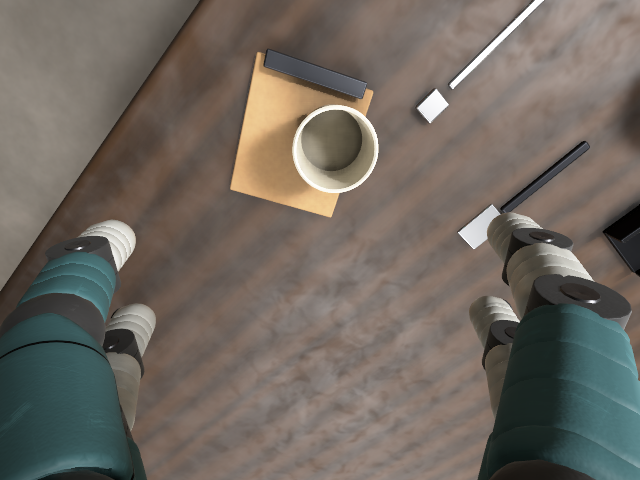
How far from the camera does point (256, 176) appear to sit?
1.110 ft

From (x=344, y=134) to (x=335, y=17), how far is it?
3.80 inches

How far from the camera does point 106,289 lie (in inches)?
3.56

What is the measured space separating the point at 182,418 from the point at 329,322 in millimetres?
272

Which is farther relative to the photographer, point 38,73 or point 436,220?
point 38,73

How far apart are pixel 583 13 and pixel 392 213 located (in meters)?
0.236

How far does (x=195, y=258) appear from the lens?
382mm

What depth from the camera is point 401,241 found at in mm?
378

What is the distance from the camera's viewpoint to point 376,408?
48.7 cm

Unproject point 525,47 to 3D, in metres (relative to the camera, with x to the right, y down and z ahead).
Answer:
(0.184, -0.172, 0.301)

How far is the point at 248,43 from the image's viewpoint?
0.970ft

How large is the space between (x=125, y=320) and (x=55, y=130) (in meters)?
1.284

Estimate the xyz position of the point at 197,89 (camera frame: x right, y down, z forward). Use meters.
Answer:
(-0.113, -0.139, 0.310)

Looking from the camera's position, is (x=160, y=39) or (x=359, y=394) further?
(x=160, y=39)

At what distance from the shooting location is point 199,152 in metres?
0.334

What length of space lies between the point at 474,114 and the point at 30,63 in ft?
4.203

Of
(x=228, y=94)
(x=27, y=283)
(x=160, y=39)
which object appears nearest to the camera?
(x=228, y=94)

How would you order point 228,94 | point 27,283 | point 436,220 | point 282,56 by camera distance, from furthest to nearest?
1. point 27,283
2. point 436,220
3. point 228,94
4. point 282,56

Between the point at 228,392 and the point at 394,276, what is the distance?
0.932 ft

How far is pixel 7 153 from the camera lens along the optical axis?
110.5 cm

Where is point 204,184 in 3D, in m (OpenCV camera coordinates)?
(-0.119, -0.057, 0.347)

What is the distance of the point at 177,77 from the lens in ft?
1.003

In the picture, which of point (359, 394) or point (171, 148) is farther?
point (359, 394)
